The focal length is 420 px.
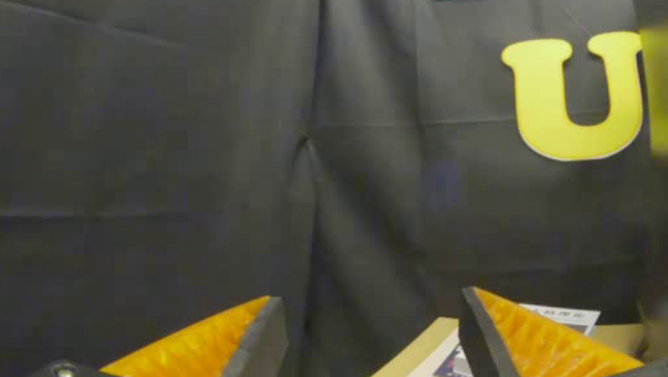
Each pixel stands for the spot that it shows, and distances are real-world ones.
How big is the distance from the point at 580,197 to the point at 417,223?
0.420 m

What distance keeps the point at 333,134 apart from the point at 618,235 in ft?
2.640

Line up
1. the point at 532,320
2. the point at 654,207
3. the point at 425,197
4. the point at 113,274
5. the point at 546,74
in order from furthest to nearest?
the point at 425,197 → the point at 546,74 → the point at 113,274 → the point at 654,207 → the point at 532,320

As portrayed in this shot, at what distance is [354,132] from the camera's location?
109.1 cm

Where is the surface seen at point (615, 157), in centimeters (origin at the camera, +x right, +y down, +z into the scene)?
(65.5, -4.8, 80.9)

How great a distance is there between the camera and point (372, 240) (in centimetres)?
111.6

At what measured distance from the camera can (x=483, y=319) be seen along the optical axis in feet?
0.421

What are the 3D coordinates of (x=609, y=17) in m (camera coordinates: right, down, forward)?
(0.689, -0.448, 0.778)

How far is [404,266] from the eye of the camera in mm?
1103

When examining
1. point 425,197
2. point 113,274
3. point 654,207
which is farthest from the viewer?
point 425,197

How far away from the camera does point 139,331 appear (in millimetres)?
735

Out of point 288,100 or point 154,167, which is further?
point 288,100

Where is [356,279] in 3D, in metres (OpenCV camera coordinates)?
(0.059, 0.295, 1.150)

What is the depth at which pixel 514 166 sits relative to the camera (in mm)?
929

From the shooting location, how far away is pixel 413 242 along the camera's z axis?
3.536 ft

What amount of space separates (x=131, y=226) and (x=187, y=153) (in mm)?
213

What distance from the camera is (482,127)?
0.966m

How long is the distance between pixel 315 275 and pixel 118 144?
0.705m

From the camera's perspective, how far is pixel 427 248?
106.0 cm

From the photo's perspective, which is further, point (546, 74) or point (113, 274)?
point (546, 74)

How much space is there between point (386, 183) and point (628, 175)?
614mm

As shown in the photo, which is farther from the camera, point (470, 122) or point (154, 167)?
point (470, 122)

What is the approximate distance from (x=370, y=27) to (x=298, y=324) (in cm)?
97.1
